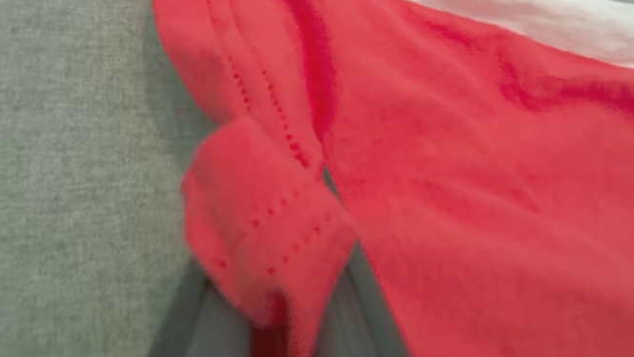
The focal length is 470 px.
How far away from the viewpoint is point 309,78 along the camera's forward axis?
0.139 meters

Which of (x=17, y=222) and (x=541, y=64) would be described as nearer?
(x=17, y=222)

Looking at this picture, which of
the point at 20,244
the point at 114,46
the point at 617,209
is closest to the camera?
the point at 20,244

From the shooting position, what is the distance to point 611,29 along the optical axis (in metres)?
0.189

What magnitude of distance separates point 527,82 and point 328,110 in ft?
0.263

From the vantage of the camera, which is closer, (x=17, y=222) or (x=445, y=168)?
(x=17, y=222)

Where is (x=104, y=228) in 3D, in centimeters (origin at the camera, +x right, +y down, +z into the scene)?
(-5.0, 1.2, 10.8)

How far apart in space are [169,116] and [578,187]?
0.125 meters

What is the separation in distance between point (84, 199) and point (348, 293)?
72 mm

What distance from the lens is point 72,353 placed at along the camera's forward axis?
0.316ft

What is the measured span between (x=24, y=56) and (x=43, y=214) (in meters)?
0.047

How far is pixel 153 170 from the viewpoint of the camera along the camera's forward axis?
11.8 centimetres

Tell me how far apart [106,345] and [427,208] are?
0.084 m

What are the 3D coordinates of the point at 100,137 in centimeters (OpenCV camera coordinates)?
(-5.6, -1.0, 11.6)

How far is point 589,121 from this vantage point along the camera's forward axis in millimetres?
171

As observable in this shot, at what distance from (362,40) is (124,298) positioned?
0.102 metres

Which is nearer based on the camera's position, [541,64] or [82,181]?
[82,181]

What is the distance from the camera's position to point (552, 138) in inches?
6.38

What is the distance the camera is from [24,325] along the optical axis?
0.310 feet

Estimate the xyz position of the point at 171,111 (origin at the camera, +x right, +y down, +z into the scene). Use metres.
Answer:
(-0.040, -0.019, 0.126)

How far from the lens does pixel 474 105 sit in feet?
0.516

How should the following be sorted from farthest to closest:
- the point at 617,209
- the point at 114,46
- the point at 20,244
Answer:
the point at 617,209, the point at 114,46, the point at 20,244

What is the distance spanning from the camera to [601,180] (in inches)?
6.28
